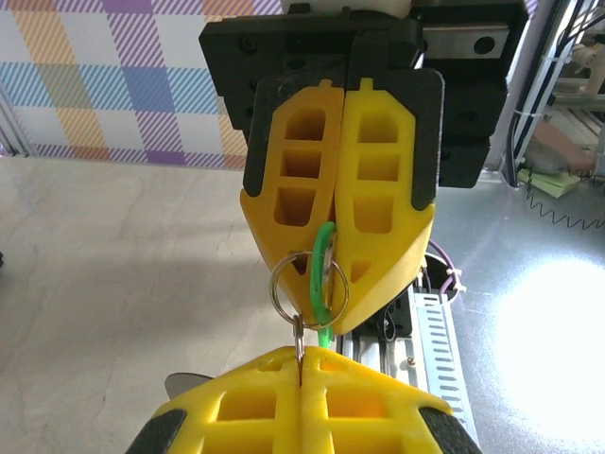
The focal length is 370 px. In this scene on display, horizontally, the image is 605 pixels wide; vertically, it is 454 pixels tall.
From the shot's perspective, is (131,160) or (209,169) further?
(131,160)

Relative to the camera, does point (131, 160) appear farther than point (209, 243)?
Yes

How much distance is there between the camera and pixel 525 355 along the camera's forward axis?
16.40 inches

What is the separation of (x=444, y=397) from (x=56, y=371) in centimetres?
42.0

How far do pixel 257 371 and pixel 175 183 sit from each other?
65.2 centimetres

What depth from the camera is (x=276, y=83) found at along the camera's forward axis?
10.7cm

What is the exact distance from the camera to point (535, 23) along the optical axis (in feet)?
1.829

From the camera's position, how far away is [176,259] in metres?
0.534

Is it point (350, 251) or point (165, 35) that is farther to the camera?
point (165, 35)

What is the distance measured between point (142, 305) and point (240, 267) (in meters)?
0.136

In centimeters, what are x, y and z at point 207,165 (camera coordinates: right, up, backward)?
(-19.6, 13.9, -81.3)

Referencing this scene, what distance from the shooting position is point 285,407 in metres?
0.065

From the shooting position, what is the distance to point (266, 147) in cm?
10.1

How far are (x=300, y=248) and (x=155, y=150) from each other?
0.797m

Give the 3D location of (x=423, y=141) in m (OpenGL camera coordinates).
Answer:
(0.032, 0.022, -0.095)

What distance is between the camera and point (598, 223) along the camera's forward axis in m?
0.581

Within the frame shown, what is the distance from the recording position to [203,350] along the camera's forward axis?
0.424 m

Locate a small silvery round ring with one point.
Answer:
(272, 287)
